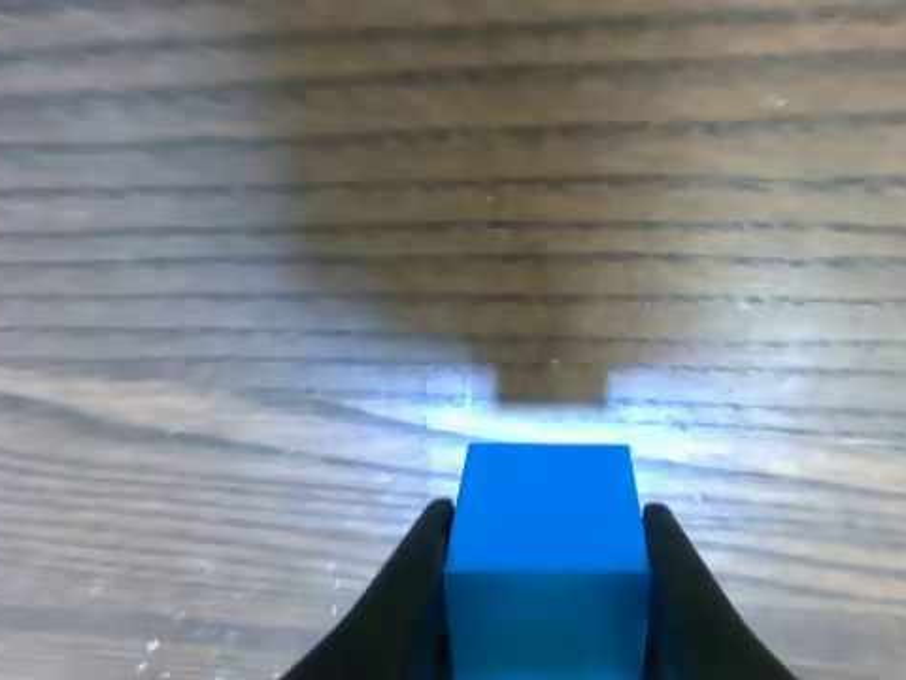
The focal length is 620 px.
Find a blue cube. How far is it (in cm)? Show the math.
Position in the image: (544, 550)
Endpoints: (448, 561), (646, 561)
Apparent span = 646 - 448 = 198 px
True span ≈ 2.4 cm
Depth = focal length * true span / apparent span = 620 * 2.4 / 198 = 7.5 cm
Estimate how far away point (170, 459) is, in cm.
13.8
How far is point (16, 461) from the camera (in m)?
0.139
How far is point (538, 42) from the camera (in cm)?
10.3
